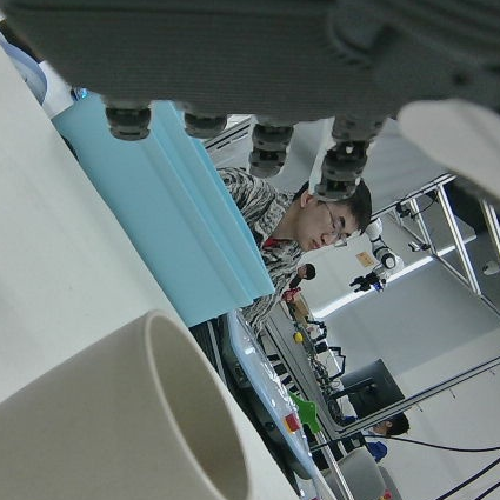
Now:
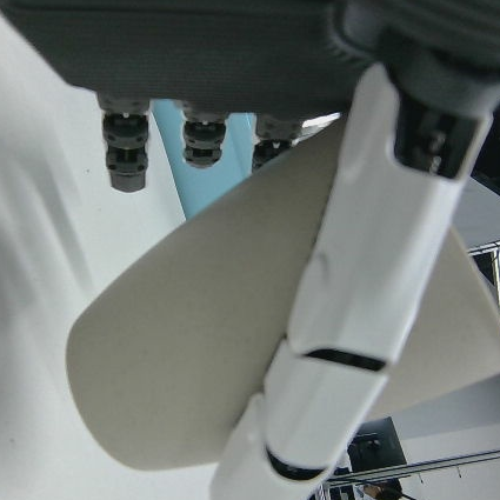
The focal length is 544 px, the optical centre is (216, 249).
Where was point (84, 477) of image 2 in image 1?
out of view
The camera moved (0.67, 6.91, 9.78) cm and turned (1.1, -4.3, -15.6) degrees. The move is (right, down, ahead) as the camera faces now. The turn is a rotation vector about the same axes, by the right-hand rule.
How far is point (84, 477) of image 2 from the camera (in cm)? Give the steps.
Match in image 1: out of view, so can't triangulate
Depth: about 26.0 cm
